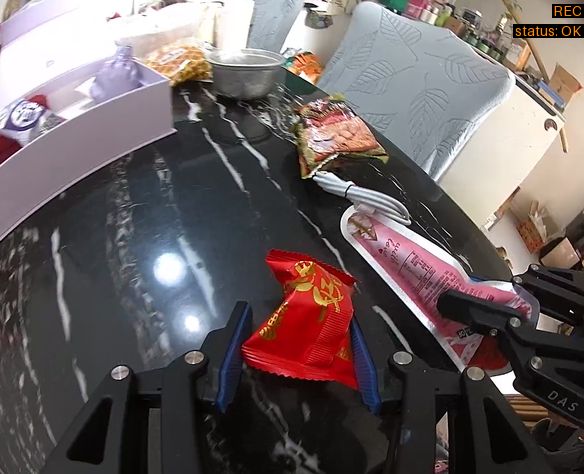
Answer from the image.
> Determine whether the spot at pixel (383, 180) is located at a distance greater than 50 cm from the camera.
no
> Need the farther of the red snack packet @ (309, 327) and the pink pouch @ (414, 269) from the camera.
the pink pouch
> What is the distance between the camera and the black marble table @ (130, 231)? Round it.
15 cm
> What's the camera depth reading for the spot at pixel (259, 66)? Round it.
23 cm
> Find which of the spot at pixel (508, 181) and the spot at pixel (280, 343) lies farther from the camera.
the spot at pixel (508, 181)
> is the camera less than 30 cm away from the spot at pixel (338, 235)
yes
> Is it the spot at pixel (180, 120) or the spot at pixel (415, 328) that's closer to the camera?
the spot at pixel (415, 328)
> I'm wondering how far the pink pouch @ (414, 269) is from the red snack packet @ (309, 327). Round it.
8 cm
